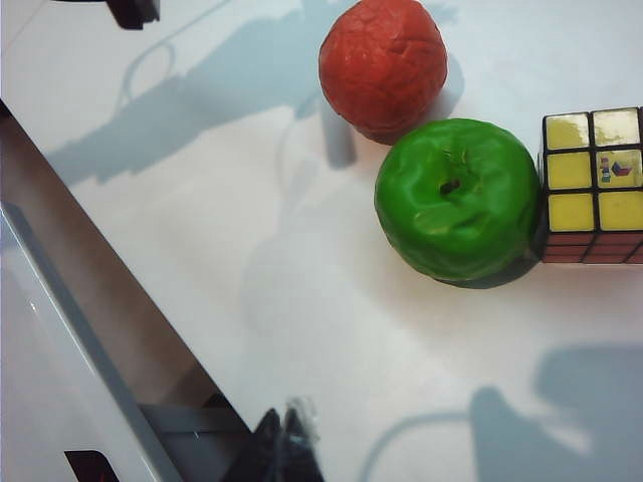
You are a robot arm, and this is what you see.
### the depth at the surface at (467, 47)? Roughly is fine.
About 0.30 metres

### Work out whether the surface at (337, 457) or the spot seen at (458, 196) is the more distant one.
The surface at (337, 457)

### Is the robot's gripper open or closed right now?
The gripper is open, with its dark fingertips far apart.

### Depth to the spot seen at (384, 65), please. Roughly is fine.
About 0.24 metres

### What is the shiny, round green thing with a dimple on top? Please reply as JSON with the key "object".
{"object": "apple"}

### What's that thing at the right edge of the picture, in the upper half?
A Rubik's cube

